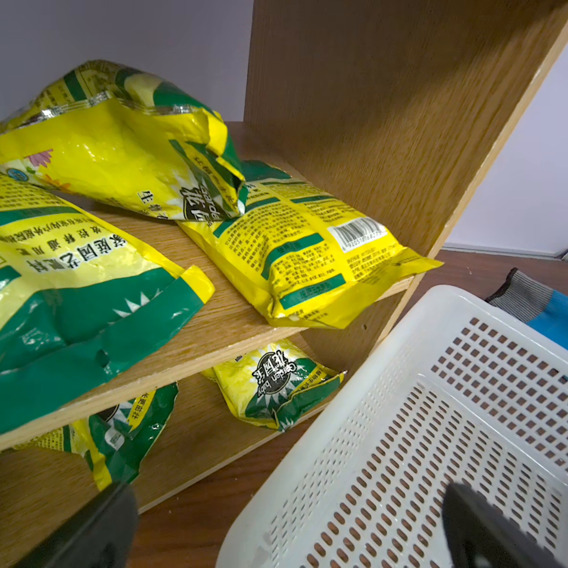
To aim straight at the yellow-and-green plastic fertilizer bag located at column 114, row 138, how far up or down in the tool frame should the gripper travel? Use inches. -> 3.4 up
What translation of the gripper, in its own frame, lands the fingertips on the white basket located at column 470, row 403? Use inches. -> 8.3 to the right; 6.6 down; 8.3 forward
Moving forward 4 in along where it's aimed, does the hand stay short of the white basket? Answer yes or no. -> Yes.
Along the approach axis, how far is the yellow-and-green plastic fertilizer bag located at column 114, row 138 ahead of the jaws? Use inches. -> 4.2
